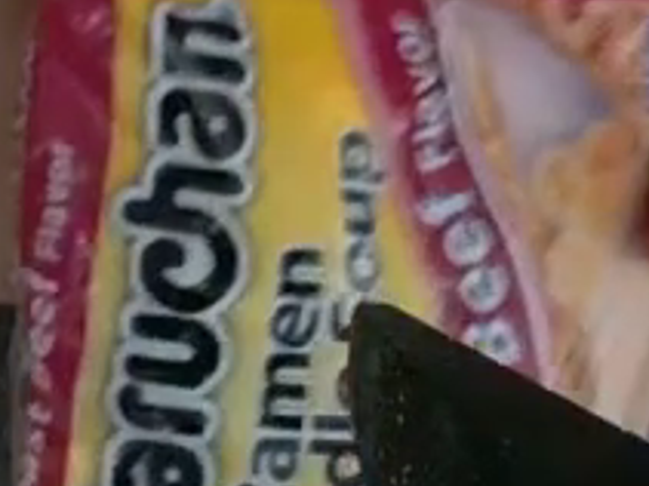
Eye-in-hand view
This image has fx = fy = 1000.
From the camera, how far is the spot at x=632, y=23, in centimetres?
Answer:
17.4
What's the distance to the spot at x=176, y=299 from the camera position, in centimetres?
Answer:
12.2
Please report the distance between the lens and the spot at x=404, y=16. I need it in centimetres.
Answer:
14.1
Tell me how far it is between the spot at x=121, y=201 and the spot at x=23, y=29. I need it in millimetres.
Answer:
43
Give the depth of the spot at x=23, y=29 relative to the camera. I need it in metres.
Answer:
0.145
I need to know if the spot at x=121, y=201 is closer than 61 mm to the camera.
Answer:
no
